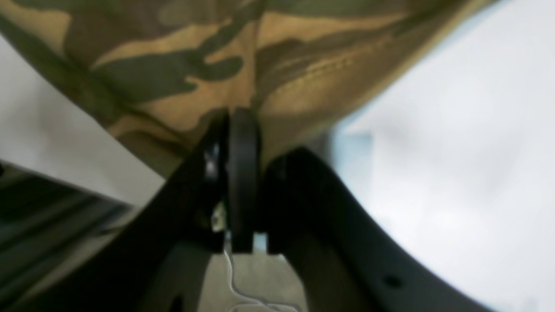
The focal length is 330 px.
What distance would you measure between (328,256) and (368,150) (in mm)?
85

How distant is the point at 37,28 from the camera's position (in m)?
0.131

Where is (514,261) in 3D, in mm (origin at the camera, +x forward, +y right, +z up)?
(146, 98, -44)

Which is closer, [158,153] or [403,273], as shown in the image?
[403,273]

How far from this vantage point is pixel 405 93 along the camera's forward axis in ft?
0.444

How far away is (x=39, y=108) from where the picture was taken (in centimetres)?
15.3

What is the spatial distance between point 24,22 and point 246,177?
0.123 m

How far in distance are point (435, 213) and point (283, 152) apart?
0.087 metres

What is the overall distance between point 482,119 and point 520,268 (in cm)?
6.7

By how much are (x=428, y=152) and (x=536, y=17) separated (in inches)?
2.23

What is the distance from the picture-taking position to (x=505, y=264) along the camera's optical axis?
0.481ft

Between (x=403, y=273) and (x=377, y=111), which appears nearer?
(x=403, y=273)

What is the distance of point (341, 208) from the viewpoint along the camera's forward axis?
0.245 ft

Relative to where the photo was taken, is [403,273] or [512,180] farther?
[512,180]

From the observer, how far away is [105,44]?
125mm

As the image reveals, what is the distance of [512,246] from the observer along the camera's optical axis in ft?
0.472

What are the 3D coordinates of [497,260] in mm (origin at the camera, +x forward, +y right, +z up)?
(147, 92, -44)

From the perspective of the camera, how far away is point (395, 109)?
0.137m

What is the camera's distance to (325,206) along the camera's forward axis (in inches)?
2.93

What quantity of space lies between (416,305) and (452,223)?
0.350 ft

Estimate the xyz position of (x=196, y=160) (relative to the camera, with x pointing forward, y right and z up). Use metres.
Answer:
(0.088, -0.022, -0.001)
